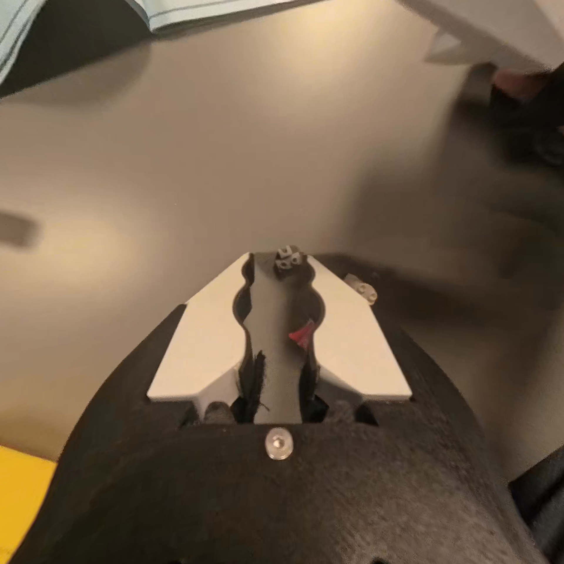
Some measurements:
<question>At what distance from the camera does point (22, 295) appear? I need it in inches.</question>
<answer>6.0</answer>
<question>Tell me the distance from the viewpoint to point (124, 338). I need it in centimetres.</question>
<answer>16.1</answer>
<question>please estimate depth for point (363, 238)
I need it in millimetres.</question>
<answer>158</answer>
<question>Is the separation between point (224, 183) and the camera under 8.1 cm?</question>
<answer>No.</answer>
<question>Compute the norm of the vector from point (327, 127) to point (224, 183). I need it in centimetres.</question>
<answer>7.2</answer>
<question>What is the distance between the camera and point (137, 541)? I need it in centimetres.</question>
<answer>3.8</answer>
